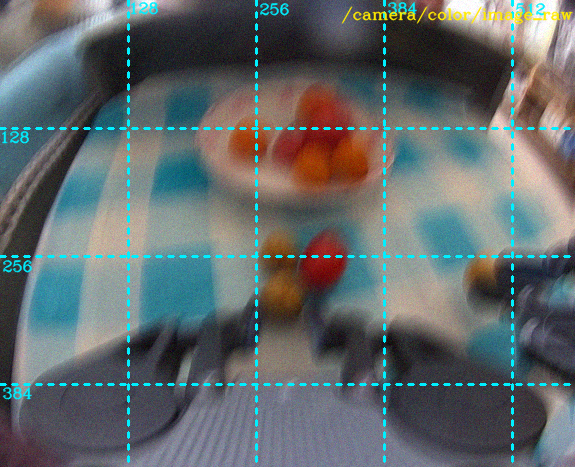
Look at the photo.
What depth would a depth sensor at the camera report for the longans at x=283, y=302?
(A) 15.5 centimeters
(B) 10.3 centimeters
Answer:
A
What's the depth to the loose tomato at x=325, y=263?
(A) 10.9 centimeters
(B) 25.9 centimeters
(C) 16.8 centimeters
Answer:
C
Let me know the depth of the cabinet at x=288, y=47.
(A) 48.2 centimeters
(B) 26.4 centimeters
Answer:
B
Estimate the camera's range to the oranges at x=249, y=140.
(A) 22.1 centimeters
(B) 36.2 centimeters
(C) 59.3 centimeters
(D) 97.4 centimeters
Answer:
A
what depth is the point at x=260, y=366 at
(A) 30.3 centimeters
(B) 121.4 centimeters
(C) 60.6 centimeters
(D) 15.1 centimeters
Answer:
D
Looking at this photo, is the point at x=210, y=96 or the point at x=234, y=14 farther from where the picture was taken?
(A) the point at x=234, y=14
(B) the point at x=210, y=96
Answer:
B
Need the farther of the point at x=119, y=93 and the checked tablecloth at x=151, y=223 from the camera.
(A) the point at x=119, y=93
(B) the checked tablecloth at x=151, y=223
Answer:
A
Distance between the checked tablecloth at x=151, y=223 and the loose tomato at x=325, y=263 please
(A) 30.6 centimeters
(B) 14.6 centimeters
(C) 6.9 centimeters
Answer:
B
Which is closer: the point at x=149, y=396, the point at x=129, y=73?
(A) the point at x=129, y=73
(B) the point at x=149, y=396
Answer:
B
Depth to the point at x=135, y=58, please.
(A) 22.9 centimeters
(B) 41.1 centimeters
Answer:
A
